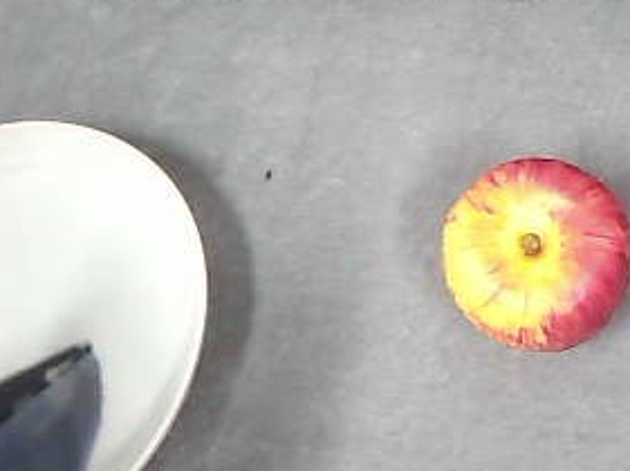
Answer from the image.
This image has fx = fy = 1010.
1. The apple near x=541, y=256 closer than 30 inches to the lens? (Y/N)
Y.
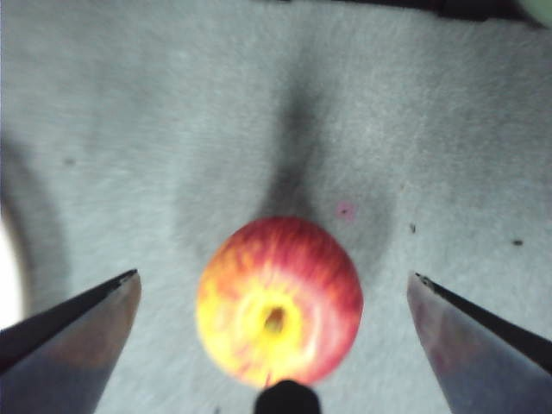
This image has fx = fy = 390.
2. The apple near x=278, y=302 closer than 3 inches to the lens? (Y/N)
N.
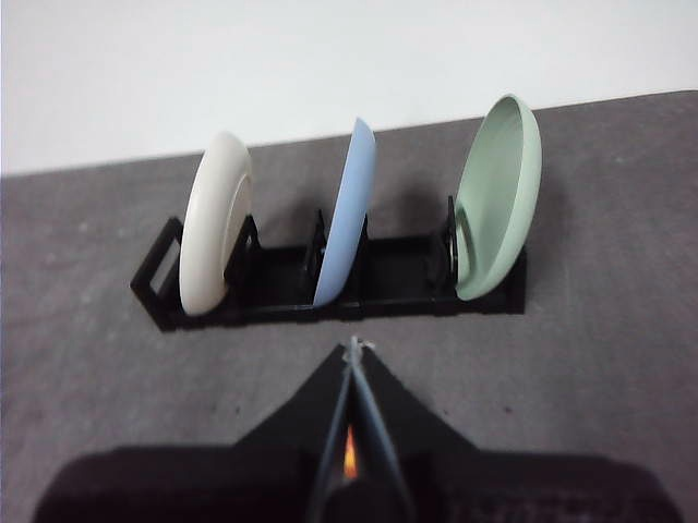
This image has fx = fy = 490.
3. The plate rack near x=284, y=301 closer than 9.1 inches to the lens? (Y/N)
N.
